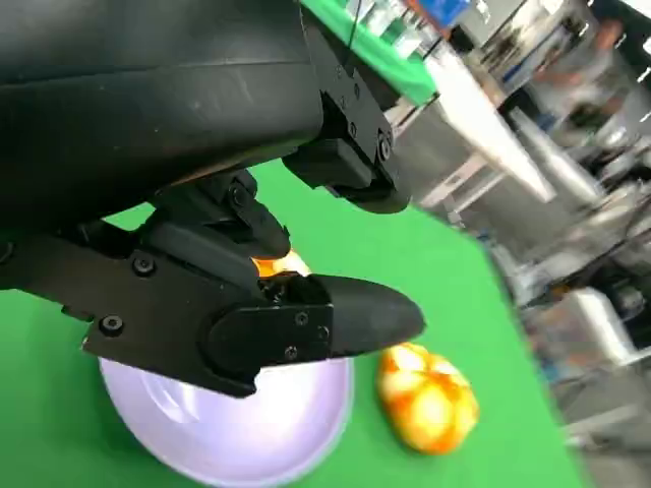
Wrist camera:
Operator: Camera distance of the point at [416, 273]?
Robot: 0.56m
Operator: Camera distance of the point at [414, 134]?
Robot: 3.12m
Operator: Camera distance of the point at [482, 250]?
Robot: 0.77m
Operator: Camera distance of the point at [604, 463]?
Robot: 2.07m
Operator: Camera distance of the point at [477, 231]?
Robot: 2.94m
